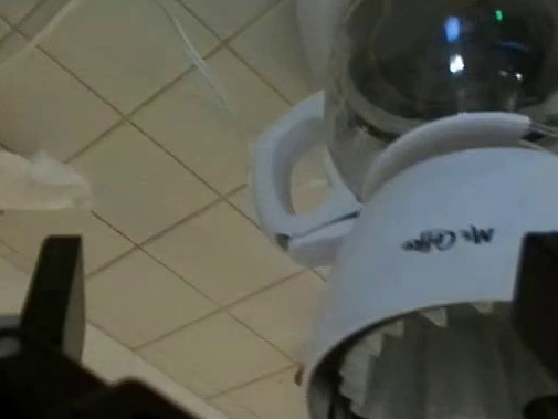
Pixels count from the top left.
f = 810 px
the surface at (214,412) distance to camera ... 93 cm
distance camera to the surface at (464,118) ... 36 cm
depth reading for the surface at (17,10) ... 56 cm
